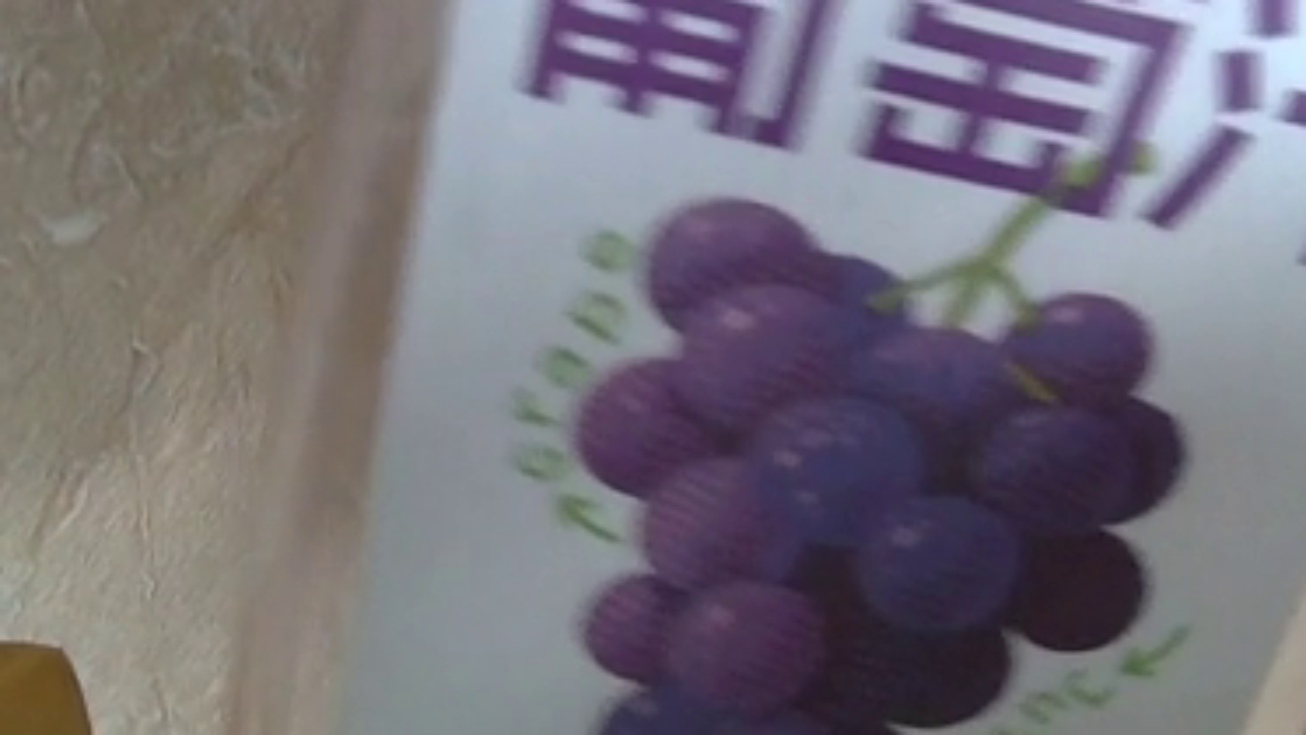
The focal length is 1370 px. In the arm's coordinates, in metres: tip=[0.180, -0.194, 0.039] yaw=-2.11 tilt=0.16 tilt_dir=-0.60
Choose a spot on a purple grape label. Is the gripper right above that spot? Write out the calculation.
Purple grape label: pixel (975, 274)
Spot straight below the gripper: (691, 692)
Error right in the image ~ 0.014 m
Error up in the image ~ 0.035 m
Image right, in the arm's axes = (cos(yaw), sin(yaw)) = (cos(-2.11), sin(-2.11)) = (-0.513, -0.858)
Image up, in the arm's axes = (-sin(yaw), cos(yaw)) = (0.858, -0.513)
Move = error right * image right + error up * image up = 0.014 * (-0.513, -0.858) + 0.035 * (0.858, -0.513) = (0.023, -0.030) m
Target = tip + move = (0.180, -0.194) + (0.023, -0.030) = (0.203, -0.224) m
Distance to move = sqrt(0.023**2 + (-0.030)**2) = 0.038 m
Lined up (within 0.02 m)? 0.038 >= 0.02, so no
